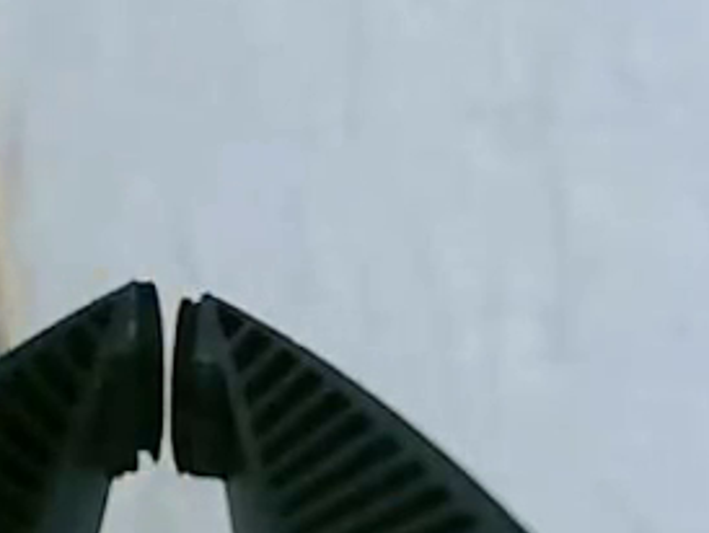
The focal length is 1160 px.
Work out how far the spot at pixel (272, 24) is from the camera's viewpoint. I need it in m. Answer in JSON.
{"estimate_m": 0.19}
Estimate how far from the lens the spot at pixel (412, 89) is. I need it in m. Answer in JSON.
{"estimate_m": 0.19}
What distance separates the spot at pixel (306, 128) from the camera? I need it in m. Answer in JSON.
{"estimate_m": 0.19}
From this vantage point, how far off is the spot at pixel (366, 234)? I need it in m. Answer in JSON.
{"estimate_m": 0.19}
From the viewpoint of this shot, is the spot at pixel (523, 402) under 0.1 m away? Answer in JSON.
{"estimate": false}
